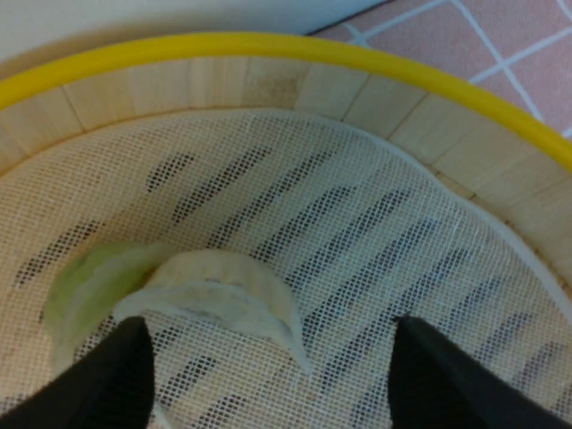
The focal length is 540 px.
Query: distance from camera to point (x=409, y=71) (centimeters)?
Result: The depth is 15.3 centimeters.
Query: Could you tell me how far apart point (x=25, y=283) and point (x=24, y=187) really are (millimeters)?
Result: Roughly 27 millimeters.
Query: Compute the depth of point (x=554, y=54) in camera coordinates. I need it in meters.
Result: The depth is 0.247 meters.
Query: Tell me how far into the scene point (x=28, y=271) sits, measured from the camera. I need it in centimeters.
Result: Maybe 14.2 centimeters.
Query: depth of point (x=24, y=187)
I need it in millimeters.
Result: Its depth is about 147 millimeters.
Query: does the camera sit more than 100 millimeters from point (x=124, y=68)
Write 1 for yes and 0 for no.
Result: 1
